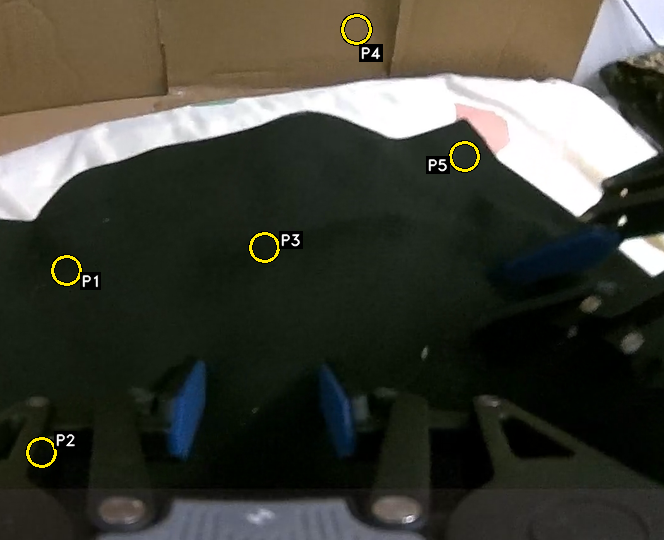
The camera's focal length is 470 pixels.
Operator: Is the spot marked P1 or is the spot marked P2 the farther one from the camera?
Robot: The spot marked P1 sits farther back.
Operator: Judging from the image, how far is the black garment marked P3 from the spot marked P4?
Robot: Roughly 265 mm.
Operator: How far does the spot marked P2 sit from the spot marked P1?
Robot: I'd say 132 mm.
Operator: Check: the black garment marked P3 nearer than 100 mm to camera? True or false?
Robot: False.
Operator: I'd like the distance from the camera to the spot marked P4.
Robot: It's 359 mm away.
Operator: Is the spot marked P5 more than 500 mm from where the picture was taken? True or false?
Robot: False.
